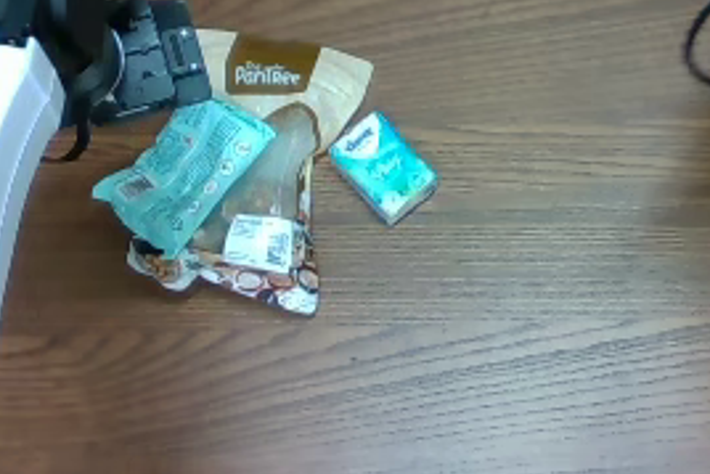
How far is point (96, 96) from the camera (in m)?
0.656
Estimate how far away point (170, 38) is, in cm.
72.2
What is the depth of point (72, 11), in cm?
52.8
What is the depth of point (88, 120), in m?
0.688
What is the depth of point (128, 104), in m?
0.693
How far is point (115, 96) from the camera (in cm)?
69.1
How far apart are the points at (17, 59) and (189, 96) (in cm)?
23.1
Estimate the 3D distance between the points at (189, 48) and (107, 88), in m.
0.075
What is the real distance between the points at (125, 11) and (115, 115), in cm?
6.1
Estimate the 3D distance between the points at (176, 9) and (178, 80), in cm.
4.6
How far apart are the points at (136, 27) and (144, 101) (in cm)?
4.4
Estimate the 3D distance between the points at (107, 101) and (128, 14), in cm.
5.4
